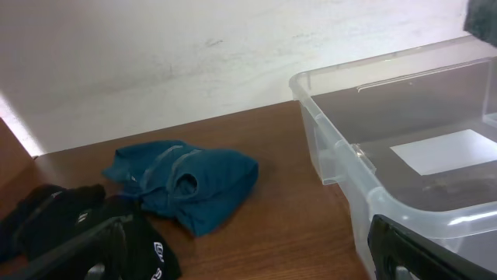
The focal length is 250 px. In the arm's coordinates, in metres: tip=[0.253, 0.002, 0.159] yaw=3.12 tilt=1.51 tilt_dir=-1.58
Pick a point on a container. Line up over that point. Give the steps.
Container: pixel (399, 107)
Going straight down, the gripper lands: below the picture
Offset right in the picture ≈ 0.212 m
Offset up in the picture ≈ 0.293 m
Picture right, in the arm's axes = (cos(yaw), sin(yaw)) = (cos(3.12), sin(3.12)) = (-1.000, 0.022)
Picture up, in the arm's axes = (-sin(yaw), cos(yaw)) = (-0.022, -1.000)
Move = offset right · picture right + offset up · picture up = 0.212 · (-1.000, 0.022) + 0.293 · (-0.022, -1.000) = (-0.218, -0.288) m
New position = tip + move = (0.253, 0.002) + (-0.218, -0.288) = (0.035, -0.286) m
Distance to move = √((-0.218)² + (-0.288)²) = 0.361 m
Lined up to begin with (within 0.02 m)? 0.361 ≥ 0.02, so no
